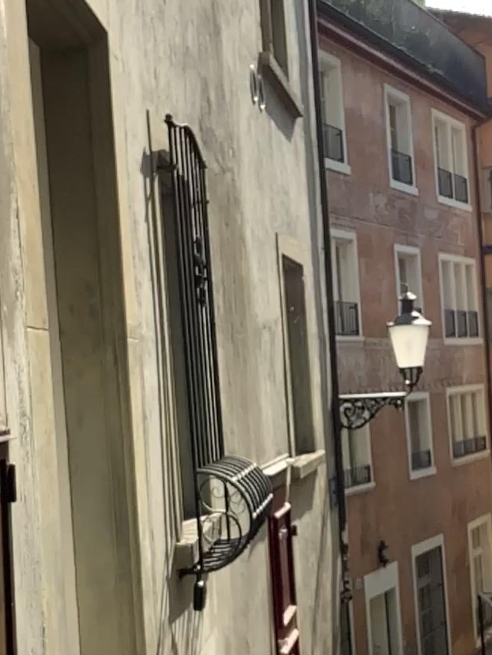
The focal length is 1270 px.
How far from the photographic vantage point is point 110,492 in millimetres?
4296

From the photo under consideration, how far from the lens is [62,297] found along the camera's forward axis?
4358 millimetres

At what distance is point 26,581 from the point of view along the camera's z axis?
107 inches

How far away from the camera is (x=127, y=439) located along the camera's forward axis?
14.2 ft

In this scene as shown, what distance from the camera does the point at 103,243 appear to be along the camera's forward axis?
4.48 m
